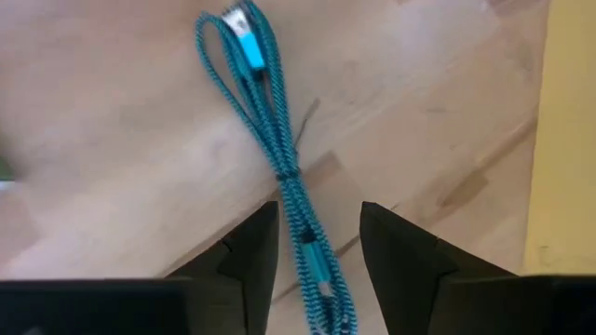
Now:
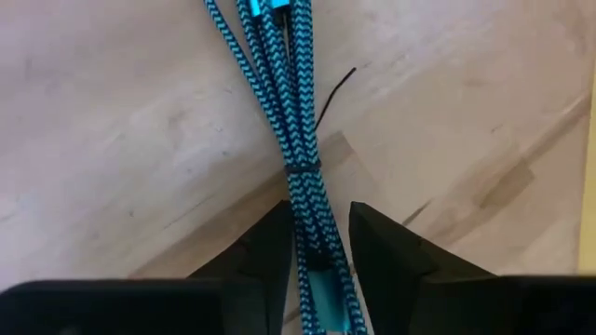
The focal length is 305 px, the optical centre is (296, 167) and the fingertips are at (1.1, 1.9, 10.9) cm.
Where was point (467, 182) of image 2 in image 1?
[431, 188]
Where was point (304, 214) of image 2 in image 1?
[292, 207]
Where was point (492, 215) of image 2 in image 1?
[452, 212]
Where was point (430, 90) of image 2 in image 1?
[400, 117]
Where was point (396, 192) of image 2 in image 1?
[374, 195]
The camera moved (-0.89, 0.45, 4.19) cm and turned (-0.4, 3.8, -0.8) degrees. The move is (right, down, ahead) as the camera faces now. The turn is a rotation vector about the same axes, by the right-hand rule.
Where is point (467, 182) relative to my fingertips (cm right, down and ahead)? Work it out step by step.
Same point in image 1: (431, 188)
Lens distortion: small
With the camera's turn undone = (431, 188) rotated by (0.4, -3.8, 0.8) degrees = (407, 187)
Parallax in x = 407 − 467 = -60 px
Pixels from centre = 407 − 296 = 111 px
Depth = (focal length × move right − pixels from centre × move ahead) ÷ parallax = (305 × (-0.89) − 111 × 4.19) ÷ (-60) = (-271.45 − 465.09) ÷ (-60) = -736.54 ÷ (-60) = 12.3 cm
Right of the camera = (x − centre x) × depth ÷ focal length = (467 − 296) × 12.3 ÷ 305 = 6.9 cm
Down from the camera = (y − centre y) × depth ÷ focal length = (182 − 167) × 12.3 ÷ 305 = 0.6 cm
Offset = (right, down, depth) − fingertips = (6.9, 0.6, 12.3) − (1.1, 1.9, 10.9) = (5.8, -1.3, 1.4) cm
Between the fingers? no
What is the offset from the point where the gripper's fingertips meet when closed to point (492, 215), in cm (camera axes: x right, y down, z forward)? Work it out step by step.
Same point in image 1: (452, 212)
Lens distortion: small
With the camera's turn undone = (452, 212) rotated by (0.4, -3.8, 0.8) degrees = (427, 210)
Parallax in x = 427 − 492 = -65 px
Pixels from centre = 427 − 296 = 131 px
Depth = (focal length × move right − pixels from centre × move ahead) ÷ parallax = (305 × (-0.89) − 131 × 4.19) ÷ (-65) = (-271.45 − 548.89) ÷ (-65) = -820.34 ÷ (-65) = 12.6 cm
Right of the camera = (x − centre x) × depth ÷ focal length = (492 − 296) × 12.6 ÷ 305 = 8.1 cm
Down from the camera = (y − centre y) × depth ÷ focal length = (215 − 167) × 12.6 ÷ 305 = 2.0 cm
Offset = (right, down, depth) − fingertips = (8.1, 2.0, 12.6) − (1.1, 1.9, 10.9) = (7.0, 0.1, 1.7) cm
Between the fingers? no
